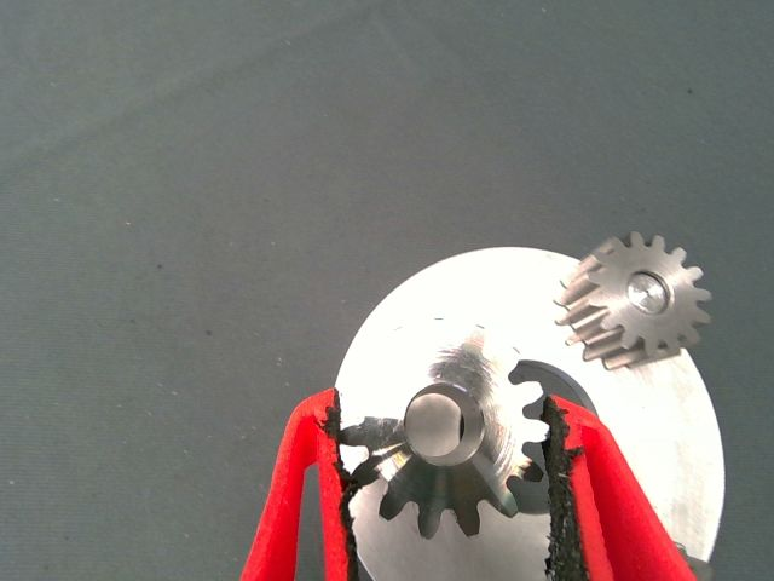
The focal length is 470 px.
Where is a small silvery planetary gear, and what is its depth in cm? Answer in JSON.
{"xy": [630, 297], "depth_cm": 14.4}
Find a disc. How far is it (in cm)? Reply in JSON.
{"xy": [654, 406], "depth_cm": 16.0}
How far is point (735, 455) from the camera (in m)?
0.17
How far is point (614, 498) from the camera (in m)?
0.07
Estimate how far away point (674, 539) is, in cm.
14.9
